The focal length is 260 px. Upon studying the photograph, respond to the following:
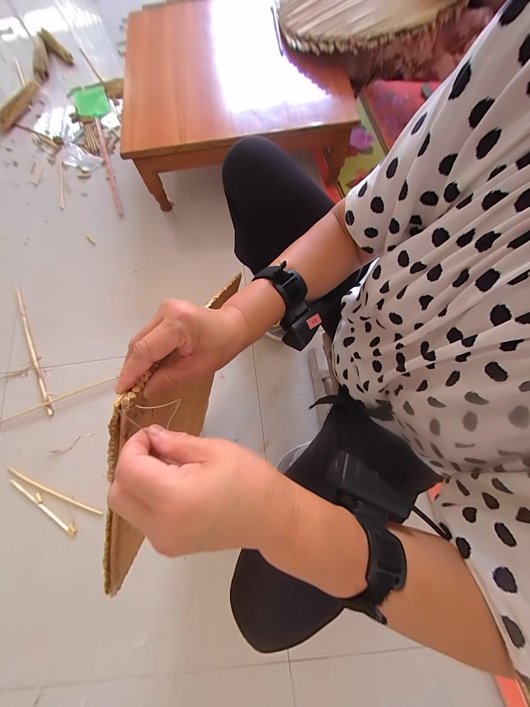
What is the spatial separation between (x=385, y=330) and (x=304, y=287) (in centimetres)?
11.8

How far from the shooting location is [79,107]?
3.643ft

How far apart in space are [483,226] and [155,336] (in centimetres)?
26.1

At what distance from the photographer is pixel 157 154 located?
77.4 cm

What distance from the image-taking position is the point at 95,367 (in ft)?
2.700

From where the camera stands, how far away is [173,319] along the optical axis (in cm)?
21.5

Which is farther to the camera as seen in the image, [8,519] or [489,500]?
[8,519]

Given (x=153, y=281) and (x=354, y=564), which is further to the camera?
(x=153, y=281)

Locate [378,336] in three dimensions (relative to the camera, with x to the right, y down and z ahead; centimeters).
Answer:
(15.3, -2.2, 35.1)

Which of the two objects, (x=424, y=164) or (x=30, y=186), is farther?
(x=30, y=186)

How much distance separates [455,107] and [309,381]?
2.065 ft

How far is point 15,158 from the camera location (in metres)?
1.044

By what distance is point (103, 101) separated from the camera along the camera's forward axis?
1.109 m

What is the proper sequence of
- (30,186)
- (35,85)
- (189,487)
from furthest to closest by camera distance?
1. (35,85)
2. (30,186)
3. (189,487)

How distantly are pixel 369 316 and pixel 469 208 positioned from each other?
0.160 meters

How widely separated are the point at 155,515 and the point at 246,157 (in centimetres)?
48.8

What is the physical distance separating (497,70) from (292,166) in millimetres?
324

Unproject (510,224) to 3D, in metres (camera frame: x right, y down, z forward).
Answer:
(0.159, -0.084, 0.169)

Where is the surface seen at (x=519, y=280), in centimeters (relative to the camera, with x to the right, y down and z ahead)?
(16.2, -4.7, 16.6)

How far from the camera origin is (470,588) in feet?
0.696

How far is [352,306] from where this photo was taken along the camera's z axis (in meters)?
0.390

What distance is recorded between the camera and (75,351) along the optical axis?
876mm

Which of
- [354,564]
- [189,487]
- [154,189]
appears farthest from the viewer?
[154,189]
